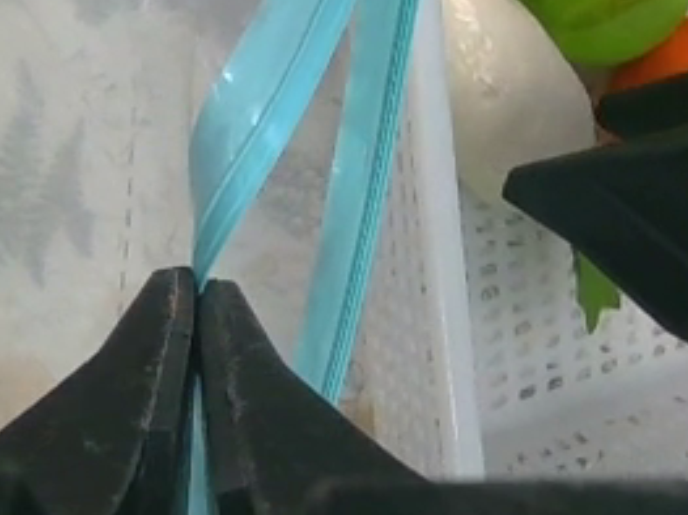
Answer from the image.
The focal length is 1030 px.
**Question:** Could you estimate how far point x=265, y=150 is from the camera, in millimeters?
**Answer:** 137 millimeters

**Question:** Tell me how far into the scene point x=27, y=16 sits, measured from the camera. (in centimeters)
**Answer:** 32.7 centimeters

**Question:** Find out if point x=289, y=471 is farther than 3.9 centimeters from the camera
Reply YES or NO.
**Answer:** YES

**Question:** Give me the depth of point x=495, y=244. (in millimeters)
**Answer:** 442 millimeters

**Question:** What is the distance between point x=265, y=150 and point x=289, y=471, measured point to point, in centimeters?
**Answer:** 6.4 centimeters

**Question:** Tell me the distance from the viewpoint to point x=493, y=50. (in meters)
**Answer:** 0.362 meters

